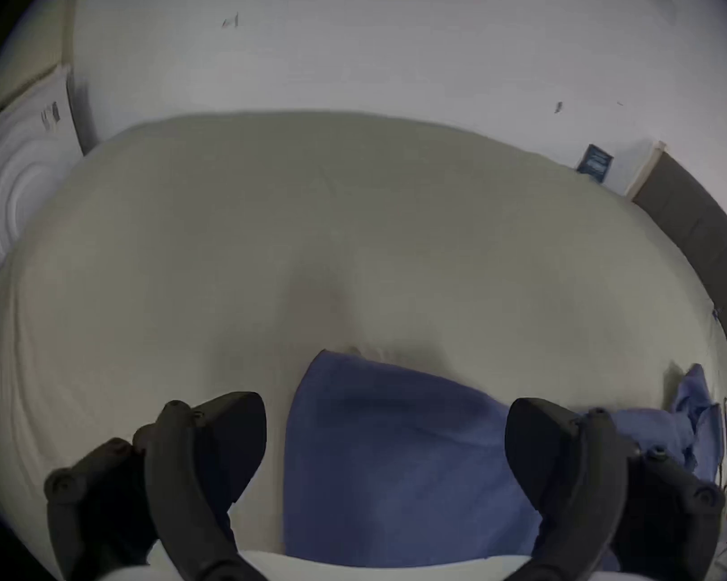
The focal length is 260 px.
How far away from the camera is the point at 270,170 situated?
0.295 meters

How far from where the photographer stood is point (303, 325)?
0.177 m

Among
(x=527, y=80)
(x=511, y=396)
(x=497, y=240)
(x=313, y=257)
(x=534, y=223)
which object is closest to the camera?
(x=511, y=396)

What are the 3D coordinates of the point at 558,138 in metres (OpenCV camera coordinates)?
(0.645, -0.519, 0.583)

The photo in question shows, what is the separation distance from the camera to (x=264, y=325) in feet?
0.566

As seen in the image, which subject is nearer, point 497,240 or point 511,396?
point 511,396

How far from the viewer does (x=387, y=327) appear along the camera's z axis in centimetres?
18.4

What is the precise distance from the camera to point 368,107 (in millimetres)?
562

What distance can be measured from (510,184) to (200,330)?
48.0 cm

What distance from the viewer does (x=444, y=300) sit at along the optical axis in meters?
0.204

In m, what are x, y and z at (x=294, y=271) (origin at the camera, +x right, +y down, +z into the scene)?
(-0.056, -0.015, 0.203)

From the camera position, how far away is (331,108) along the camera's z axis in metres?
0.520

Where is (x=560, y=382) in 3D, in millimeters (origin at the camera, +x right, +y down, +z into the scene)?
(169, 82, 167)

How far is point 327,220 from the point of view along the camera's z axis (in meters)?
0.245

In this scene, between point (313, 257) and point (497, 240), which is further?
point (497, 240)

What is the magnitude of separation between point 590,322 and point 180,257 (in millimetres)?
431

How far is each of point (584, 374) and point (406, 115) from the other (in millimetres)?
700

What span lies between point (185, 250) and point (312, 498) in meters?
0.225

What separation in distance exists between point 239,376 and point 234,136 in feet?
1.374

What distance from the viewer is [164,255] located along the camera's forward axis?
19.6 cm

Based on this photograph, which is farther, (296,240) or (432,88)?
(432,88)

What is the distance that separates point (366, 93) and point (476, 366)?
681 millimetres

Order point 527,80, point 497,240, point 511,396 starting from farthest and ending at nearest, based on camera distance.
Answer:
1. point 527,80
2. point 497,240
3. point 511,396
